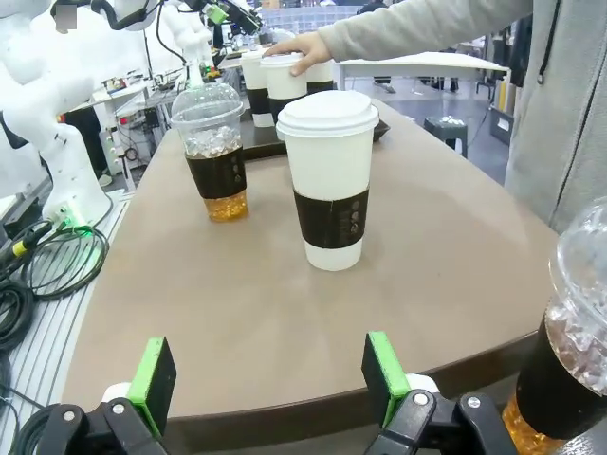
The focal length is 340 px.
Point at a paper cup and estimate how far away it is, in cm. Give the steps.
Location: (285, 89)
Edge pixels: (267, 90), (306, 83)
Apparent span = √((306 - 267)² + (90 - 83)²) = 40 px
Actual span ≈ 7.2 cm
Depth = focal length × actual span / apparent span = 340 × 7.2 / 40 = 61.2 cm
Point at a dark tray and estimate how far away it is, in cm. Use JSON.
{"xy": [262, 146], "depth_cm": 59.5}
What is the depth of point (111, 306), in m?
0.336
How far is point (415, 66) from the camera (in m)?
1.771
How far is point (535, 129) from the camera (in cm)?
43.6
